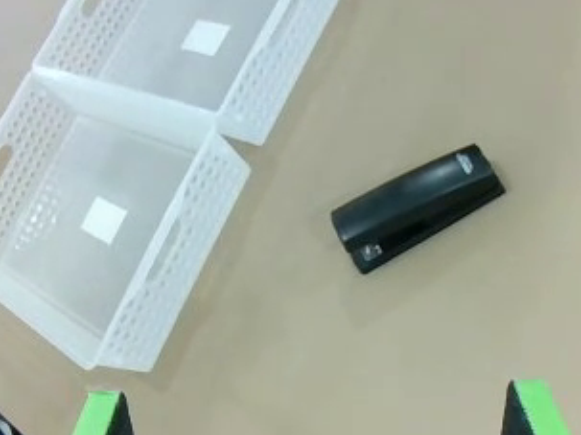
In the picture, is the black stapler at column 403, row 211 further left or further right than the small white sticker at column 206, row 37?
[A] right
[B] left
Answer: A
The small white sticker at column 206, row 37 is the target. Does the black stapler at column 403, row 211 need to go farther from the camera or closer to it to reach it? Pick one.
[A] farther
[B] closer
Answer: A
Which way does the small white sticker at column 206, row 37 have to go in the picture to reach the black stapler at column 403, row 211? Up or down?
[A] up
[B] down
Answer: B
